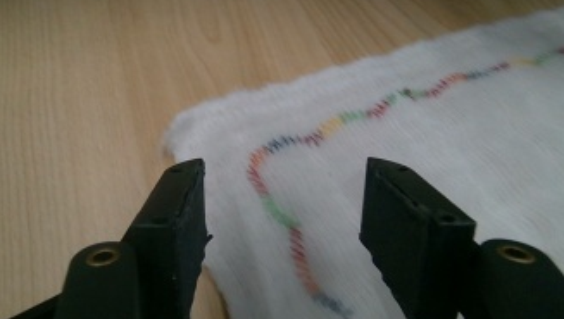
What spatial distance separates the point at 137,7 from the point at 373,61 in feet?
0.382

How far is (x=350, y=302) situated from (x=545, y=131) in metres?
0.114

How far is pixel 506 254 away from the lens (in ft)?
0.226

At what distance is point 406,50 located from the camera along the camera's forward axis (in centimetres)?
18.1

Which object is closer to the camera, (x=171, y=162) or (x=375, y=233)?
(x=375, y=233)

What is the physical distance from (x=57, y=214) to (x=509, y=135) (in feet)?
0.591

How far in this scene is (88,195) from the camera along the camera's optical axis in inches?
5.12

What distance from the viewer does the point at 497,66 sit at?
0.182 metres

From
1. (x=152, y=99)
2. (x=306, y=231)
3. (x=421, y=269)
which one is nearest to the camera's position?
(x=421, y=269)

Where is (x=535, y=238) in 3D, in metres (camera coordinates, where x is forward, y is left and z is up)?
(0.141, -0.091, -0.029)

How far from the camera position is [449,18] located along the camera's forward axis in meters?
0.195

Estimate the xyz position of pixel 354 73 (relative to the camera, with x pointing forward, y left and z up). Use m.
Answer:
(0.171, -0.032, 0.039)

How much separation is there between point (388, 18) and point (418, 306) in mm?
155

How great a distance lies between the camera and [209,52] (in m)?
0.169

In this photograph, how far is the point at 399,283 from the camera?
8.2 centimetres

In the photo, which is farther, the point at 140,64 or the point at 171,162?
the point at 140,64

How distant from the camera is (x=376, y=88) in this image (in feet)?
0.550

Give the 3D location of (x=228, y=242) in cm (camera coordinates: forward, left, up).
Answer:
(12.8, 1.9, -2.9)

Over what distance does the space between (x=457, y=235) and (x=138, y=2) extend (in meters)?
0.176

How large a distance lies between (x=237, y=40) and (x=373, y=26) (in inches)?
2.65

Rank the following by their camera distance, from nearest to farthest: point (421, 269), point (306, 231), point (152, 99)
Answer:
point (421, 269), point (306, 231), point (152, 99)

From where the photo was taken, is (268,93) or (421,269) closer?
(421,269)

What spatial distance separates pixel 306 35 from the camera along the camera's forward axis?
0.591 ft
